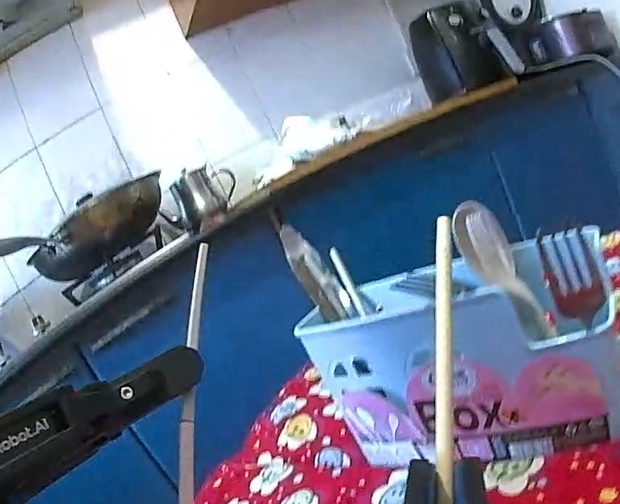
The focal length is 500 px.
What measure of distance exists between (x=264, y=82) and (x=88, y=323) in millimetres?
882

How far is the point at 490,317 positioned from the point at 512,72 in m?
1.10

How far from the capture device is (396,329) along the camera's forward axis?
266mm

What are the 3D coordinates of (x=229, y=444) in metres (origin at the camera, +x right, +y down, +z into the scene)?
(-0.147, 0.312, 0.781)

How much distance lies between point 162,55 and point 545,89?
1.00 metres

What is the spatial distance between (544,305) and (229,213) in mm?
596

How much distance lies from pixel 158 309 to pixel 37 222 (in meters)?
0.64

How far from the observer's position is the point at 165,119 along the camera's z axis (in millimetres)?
1264

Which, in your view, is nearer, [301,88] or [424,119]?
[424,119]

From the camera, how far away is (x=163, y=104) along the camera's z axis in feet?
4.14

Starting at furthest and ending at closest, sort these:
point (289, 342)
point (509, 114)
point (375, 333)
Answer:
point (509, 114) → point (289, 342) → point (375, 333)

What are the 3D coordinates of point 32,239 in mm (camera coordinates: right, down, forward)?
(-487, -46, 763)

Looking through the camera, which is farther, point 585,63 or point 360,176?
point 585,63

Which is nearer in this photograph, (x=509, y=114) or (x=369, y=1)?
(x=509, y=114)

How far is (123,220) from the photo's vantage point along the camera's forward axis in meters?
0.91

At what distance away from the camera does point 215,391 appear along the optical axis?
30.69 inches

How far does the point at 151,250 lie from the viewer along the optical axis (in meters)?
1.02

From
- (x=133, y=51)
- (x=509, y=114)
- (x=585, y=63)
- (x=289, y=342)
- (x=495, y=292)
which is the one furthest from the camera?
(x=133, y=51)

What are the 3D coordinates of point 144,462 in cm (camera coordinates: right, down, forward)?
(-29.0, 32.4, 73.2)

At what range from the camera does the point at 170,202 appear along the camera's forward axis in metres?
1.24

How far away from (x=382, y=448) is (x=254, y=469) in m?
0.15

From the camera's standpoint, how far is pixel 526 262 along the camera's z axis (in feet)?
0.90

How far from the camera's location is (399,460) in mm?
305
